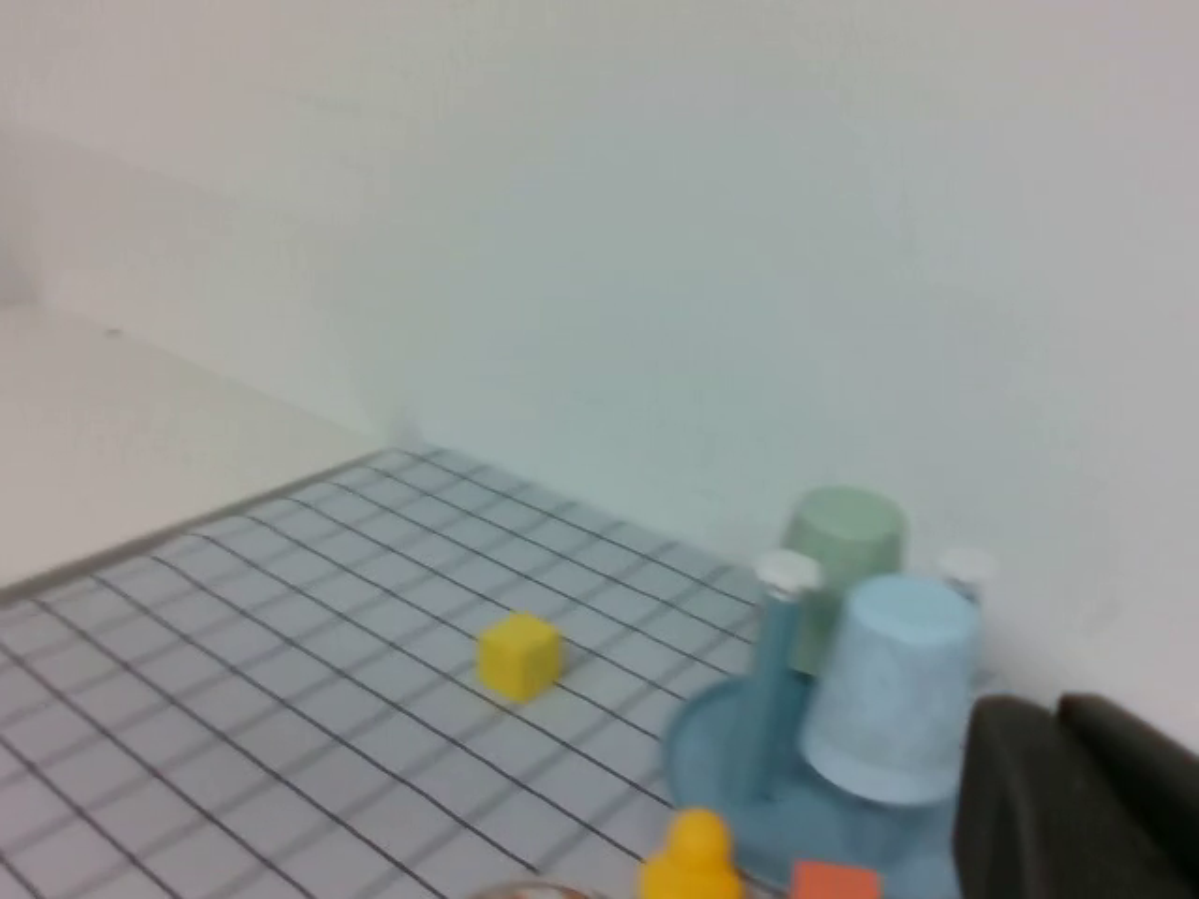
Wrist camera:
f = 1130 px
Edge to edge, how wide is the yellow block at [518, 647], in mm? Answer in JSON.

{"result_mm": 45}

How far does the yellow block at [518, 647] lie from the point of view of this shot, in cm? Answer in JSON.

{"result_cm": 60.7}

